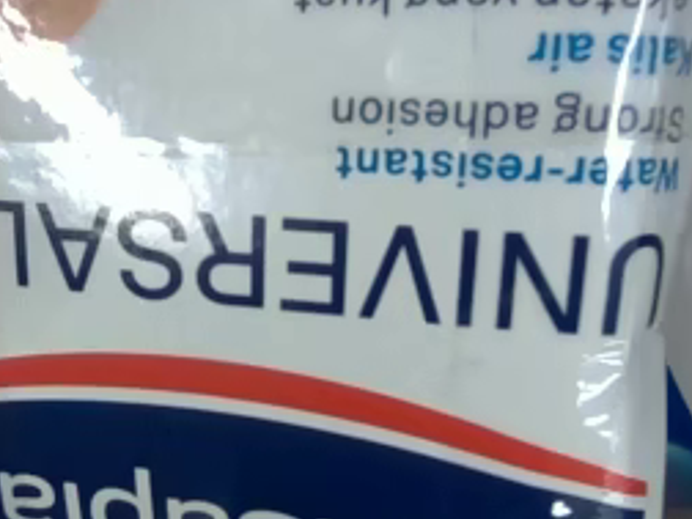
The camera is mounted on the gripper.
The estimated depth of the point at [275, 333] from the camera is 7.3 centimeters.
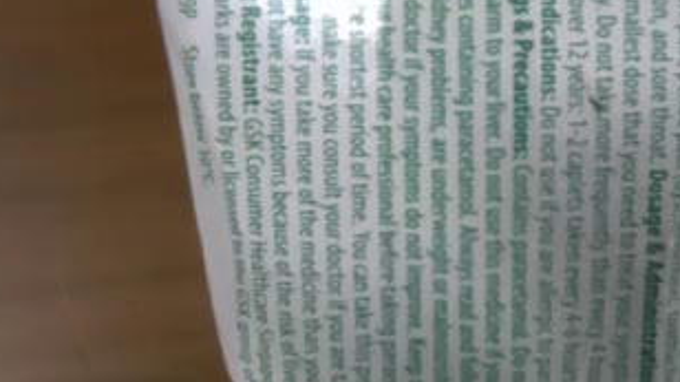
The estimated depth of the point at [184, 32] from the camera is 6.6 centimeters.
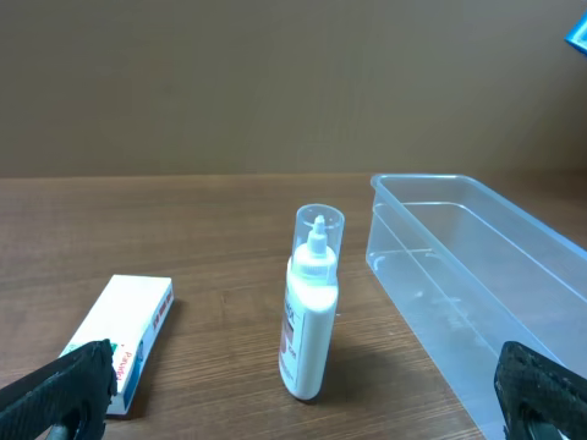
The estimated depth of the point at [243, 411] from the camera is 27.4 centimeters.
